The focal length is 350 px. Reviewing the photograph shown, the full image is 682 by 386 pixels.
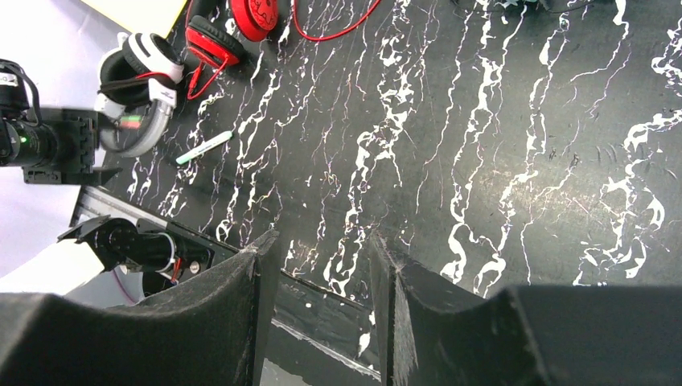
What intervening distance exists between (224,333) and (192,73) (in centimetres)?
66.2

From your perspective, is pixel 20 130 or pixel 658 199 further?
pixel 20 130

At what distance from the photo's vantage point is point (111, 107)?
571 millimetres

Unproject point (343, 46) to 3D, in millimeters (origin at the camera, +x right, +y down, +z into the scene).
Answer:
(3, -216, 499)

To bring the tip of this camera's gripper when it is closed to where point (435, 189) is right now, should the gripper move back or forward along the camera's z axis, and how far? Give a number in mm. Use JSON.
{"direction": "forward", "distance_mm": 267}

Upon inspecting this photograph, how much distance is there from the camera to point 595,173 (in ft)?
1.141

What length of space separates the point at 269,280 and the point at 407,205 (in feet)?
1.063

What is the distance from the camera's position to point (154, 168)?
64.9 cm

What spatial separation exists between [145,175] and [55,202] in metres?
0.220

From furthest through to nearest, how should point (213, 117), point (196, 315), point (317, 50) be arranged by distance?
point (213, 117) → point (317, 50) → point (196, 315)

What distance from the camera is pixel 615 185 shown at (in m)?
0.339

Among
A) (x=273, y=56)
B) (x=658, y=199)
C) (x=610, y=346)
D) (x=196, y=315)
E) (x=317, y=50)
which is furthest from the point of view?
(x=273, y=56)

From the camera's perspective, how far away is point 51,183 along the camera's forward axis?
1.638 feet

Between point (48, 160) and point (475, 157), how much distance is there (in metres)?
0.540

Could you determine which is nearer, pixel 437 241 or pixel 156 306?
pixel 156 306

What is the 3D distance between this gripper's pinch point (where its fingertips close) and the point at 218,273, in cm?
6.1

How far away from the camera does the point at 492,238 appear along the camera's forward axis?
382 mm

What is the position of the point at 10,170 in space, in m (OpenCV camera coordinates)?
(-0.604, -0.048, 0.630)

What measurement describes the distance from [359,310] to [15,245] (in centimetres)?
69.0

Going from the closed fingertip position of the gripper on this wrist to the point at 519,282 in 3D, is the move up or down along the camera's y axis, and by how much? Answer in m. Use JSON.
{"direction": "down", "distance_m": 0.073}

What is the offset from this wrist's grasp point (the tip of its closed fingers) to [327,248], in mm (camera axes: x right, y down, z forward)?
(-11, 53, 320)

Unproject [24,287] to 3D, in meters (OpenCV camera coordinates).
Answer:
(-0.372, 0.107, 0.405)

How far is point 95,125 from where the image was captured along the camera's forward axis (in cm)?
49.9

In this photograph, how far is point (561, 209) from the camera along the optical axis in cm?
35.7

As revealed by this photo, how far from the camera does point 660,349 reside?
0.031m

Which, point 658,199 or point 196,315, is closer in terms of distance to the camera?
point 196,315
